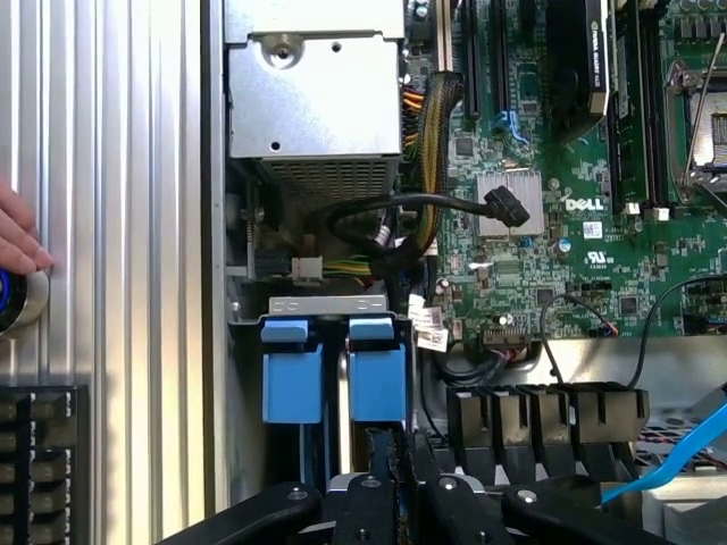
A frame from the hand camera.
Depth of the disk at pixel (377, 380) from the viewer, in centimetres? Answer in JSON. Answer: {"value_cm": 16.9}
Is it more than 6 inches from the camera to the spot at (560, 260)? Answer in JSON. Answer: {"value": true}
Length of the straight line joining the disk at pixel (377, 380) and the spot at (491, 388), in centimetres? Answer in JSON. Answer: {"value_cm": 11.1}
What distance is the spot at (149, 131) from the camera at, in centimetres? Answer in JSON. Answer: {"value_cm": 33.8}
